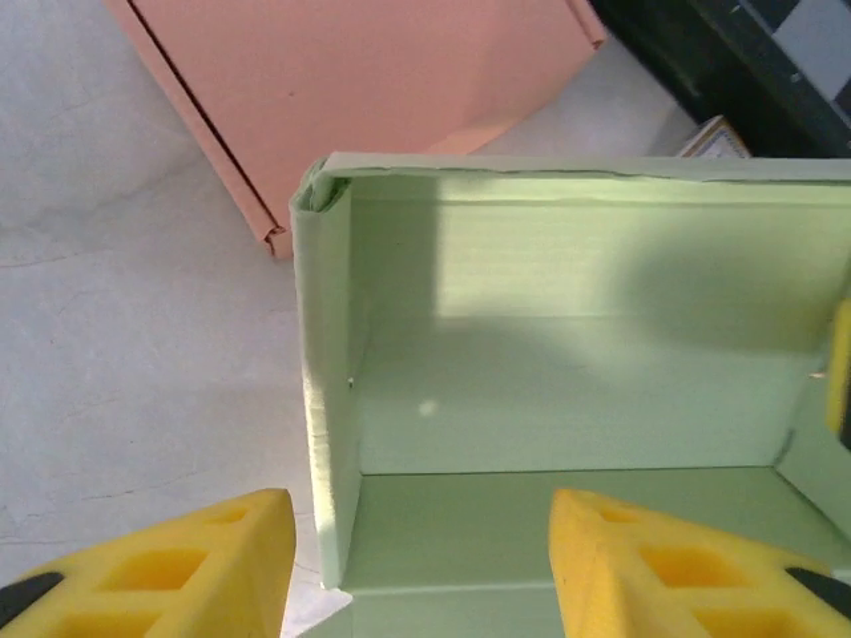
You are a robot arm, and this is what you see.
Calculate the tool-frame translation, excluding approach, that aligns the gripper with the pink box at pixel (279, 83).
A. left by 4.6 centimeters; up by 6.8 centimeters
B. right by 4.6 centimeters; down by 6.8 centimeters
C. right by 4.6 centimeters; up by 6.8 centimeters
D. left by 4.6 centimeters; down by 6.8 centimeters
A.

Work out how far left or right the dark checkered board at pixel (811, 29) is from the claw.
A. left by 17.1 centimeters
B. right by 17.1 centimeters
B.

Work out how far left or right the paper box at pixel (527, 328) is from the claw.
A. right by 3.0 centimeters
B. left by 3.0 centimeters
A.

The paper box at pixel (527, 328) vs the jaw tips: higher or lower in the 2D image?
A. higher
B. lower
A.

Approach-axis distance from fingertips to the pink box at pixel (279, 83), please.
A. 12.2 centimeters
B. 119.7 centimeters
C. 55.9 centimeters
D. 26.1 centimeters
A.

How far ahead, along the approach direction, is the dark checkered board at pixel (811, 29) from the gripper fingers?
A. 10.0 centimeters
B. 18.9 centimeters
B.

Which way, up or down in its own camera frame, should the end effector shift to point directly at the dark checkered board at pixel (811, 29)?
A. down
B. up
B.

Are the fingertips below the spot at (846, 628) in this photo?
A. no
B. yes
A.

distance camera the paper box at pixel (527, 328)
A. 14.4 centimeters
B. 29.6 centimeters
A.

